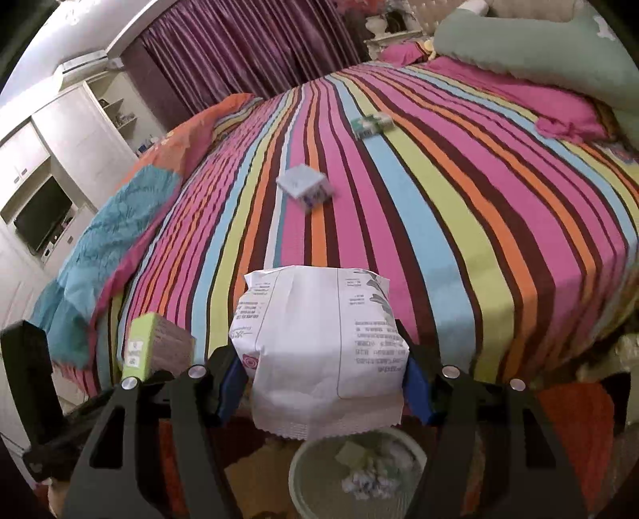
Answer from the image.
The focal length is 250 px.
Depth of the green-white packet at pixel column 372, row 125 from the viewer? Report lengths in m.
Around 0.363 m
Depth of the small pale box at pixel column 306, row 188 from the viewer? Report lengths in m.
Around 0.290 m
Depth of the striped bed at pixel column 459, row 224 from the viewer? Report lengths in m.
Around 0.205 m
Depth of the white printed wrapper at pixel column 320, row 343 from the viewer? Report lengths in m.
Around 0.085 m
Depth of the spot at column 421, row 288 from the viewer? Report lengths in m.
Around 0.191 m
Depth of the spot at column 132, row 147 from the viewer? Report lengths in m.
Around 2.288 m
